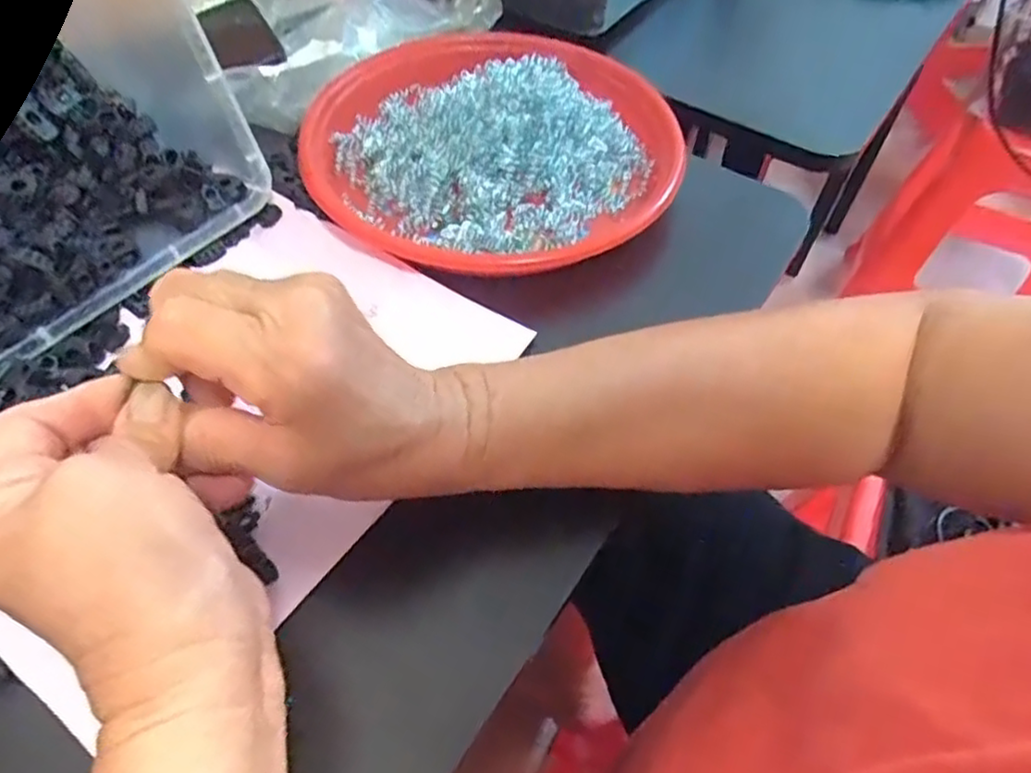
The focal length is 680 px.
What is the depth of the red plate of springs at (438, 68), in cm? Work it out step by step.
Edges: (296, 155), (685, 155)
Physical span ≈ 25.0 cm
Span in pixels = 685 − 296 = 389 px
Depth = focal length × physical span / span in pixels = 680 × 25.0 / 389 = 43.7 cm
